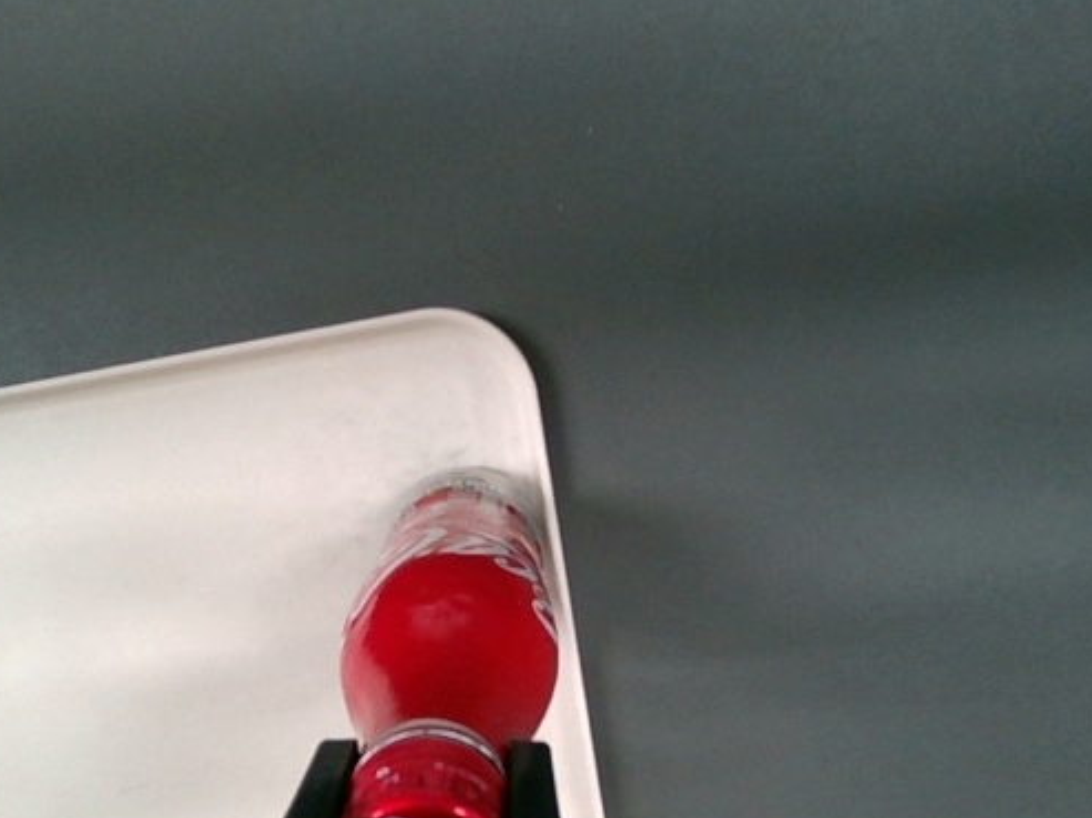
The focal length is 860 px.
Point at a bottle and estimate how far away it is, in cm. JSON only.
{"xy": [452, 639], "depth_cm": 16.4}
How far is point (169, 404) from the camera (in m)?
0.312
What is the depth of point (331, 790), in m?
0.133
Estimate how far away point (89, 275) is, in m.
0.309
